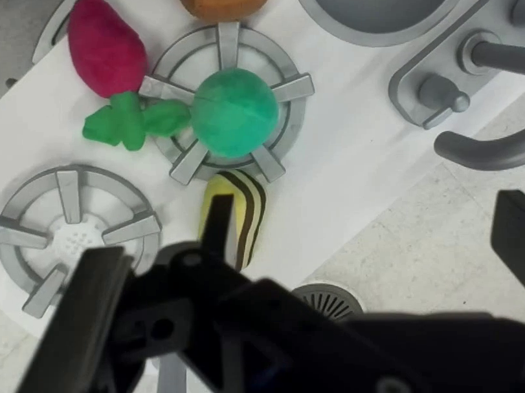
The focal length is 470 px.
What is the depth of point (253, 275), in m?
0.44
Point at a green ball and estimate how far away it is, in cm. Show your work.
Location: (234, 109)
Endpoints: (202, 82), (263, 142)
Apparent size = sqrt((263 - 202)^2 + (142 - 82)^2) = 86 px
Real size: about 6.2 cm
Depth = focal length * real size / apparent size = 470 * 6.2 / 86 = 33.9 cm
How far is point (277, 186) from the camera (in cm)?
41.6
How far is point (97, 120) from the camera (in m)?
0.36
